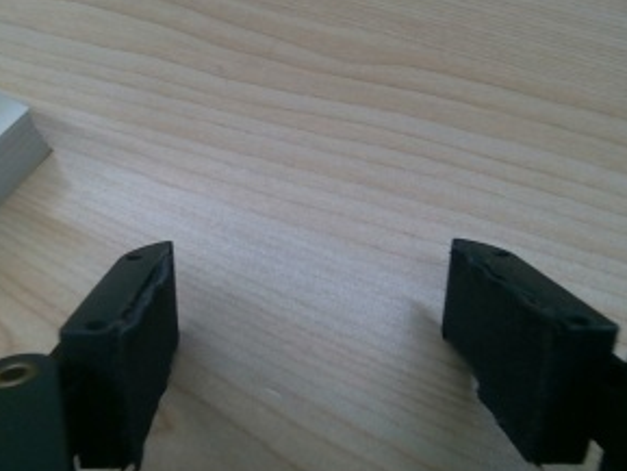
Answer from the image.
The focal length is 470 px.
Tell me the depth offset from the surface at <365, 170> to the surface at <478, 27>. Use centimeters.
Answer: 3.7 cm
ok so the surface at <517, 194> and the surface at <196, 367>, which one is further away from the camera in this shot
Answer: the surface at <517, 194>
What's the distance from my viewpoint to the surface at <434, 250> in centimeters?
Answer: 12.1 cm
What distance is there between the surface at <478, 27> and the surface at <434, 250> in centimeters?
Answer: 9.5 cm
depth of the surface at <129, 242>
Use centimeters.
Answer: 11.6 cm
For the log: distance between the surface at <517, 194> and the surface at <129, 242> in centimeters?
Answer: 10.3 cm
